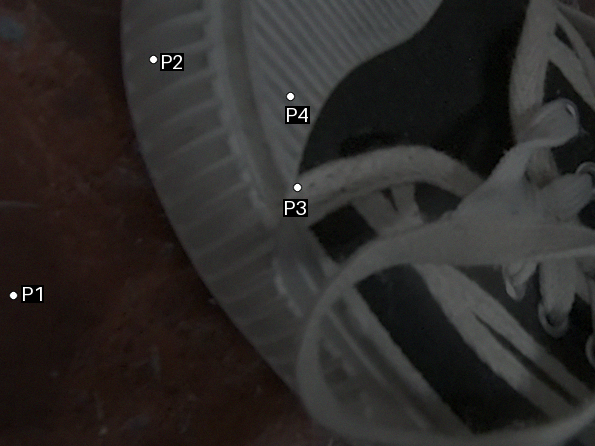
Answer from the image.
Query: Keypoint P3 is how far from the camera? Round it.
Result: about 4 inches
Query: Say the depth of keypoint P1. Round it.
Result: about 5 inches
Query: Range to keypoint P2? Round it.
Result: about 4 inches
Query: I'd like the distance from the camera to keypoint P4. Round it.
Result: about 4 inches
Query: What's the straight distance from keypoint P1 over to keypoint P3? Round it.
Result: about 2 inches
